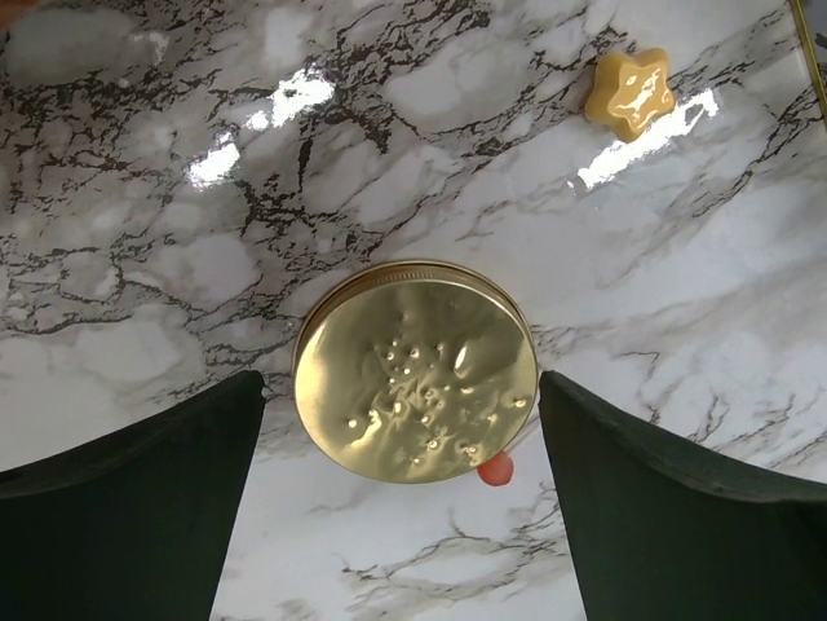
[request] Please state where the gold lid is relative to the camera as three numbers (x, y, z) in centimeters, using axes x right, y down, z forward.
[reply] (-0.1, 1.5, 16.5)
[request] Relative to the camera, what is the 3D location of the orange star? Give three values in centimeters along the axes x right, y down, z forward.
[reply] (5.6, -5.7, 13.1)
